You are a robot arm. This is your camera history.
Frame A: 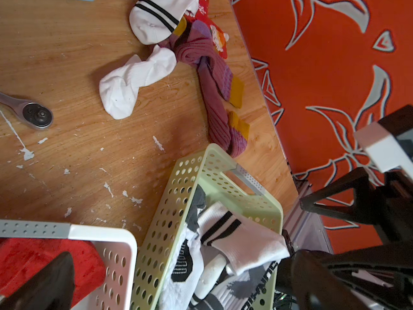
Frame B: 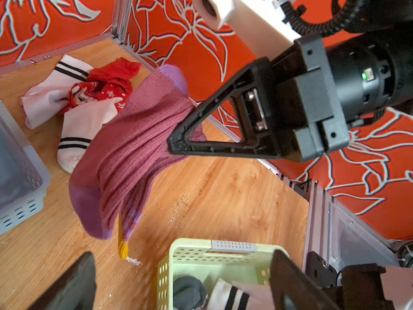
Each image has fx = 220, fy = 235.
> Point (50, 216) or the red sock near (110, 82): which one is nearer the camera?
point (50, 216)
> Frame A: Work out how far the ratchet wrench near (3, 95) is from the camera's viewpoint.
200mm
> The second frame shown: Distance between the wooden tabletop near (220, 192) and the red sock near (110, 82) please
332mm
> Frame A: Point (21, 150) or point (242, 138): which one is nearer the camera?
point (21, 150)
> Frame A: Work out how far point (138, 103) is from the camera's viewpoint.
329mm
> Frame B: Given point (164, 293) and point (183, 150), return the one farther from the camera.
point (164, 293)
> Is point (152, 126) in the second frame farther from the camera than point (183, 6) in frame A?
no
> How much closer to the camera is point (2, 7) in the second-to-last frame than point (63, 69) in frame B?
229mm
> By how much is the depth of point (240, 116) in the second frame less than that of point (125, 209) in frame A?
106mm
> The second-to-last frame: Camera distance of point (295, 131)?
690mm
